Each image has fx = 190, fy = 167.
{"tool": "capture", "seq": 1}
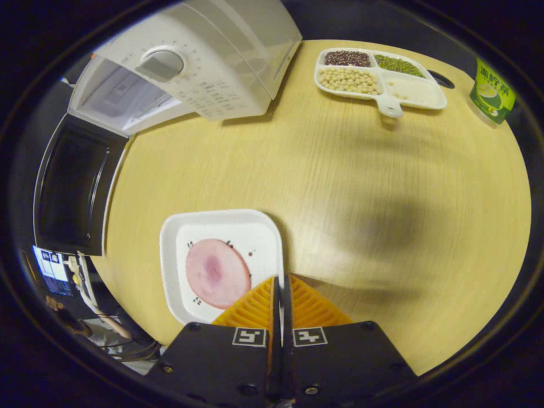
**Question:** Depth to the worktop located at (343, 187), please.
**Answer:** 14.5 cm from the camera.

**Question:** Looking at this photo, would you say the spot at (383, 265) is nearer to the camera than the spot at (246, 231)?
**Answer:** yes

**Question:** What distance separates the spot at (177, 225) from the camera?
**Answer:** Looks like 19.2 cm.

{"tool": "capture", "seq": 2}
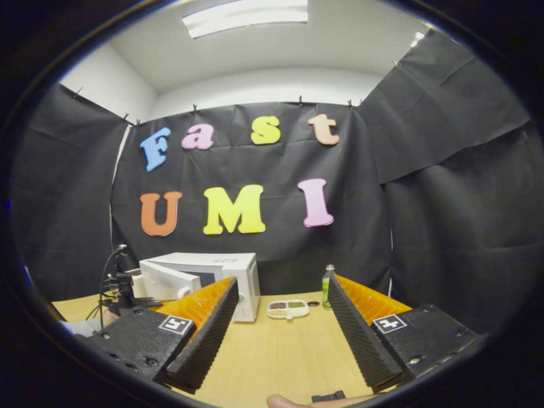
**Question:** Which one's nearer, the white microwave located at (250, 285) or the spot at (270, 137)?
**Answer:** The white microwave located at (250, 285) sits closer.

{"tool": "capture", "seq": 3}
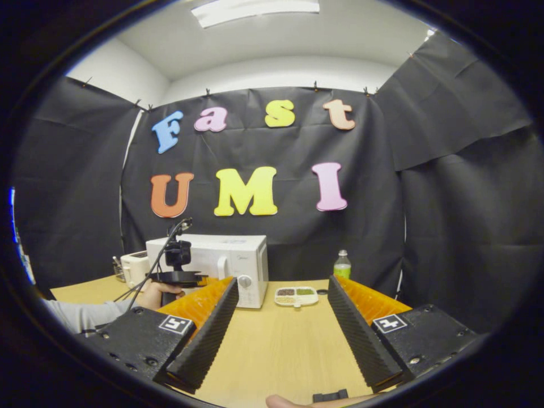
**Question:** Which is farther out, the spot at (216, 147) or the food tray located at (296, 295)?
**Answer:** The spot at (216, 147) lies farther out.

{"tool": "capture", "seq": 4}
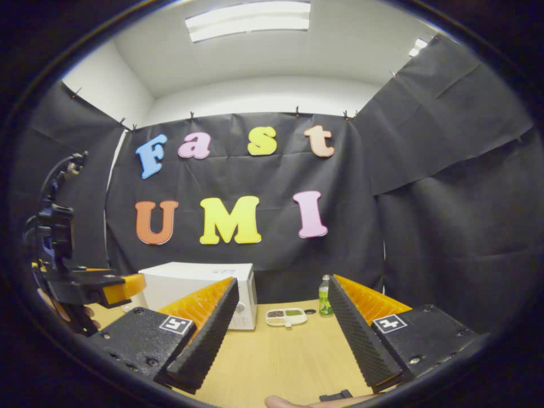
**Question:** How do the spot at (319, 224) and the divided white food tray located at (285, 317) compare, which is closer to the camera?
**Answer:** The divided white food tray located at (285, 317), it seems.

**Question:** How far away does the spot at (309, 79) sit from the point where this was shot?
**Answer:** Estimated at 179.0 cm.

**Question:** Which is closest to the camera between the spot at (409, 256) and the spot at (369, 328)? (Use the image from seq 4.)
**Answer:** The spot at (369, 328) is closest.

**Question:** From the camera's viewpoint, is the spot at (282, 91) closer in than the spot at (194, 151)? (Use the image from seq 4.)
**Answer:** no

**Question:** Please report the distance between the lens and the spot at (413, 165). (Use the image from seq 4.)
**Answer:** Close to 67.6 cm.

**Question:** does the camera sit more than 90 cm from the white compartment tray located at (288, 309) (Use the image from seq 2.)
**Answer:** no

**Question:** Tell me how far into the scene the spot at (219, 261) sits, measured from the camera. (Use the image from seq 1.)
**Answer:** 15.9 cm or so.

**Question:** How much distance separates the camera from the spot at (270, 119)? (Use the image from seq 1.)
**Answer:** Roughly 18.7 cm.

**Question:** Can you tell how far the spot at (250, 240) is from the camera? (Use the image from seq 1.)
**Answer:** It's about 16.1 cm away.

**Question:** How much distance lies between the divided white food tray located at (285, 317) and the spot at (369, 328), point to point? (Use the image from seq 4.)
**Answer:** I get 71.5 cm.

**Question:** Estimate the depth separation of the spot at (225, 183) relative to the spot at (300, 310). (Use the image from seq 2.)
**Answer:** 46.0 cm behind.

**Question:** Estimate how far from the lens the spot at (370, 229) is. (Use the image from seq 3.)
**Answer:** 87.1 cm or so.

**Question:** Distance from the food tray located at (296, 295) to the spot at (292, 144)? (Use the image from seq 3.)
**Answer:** Straight line: 88.2 cm.

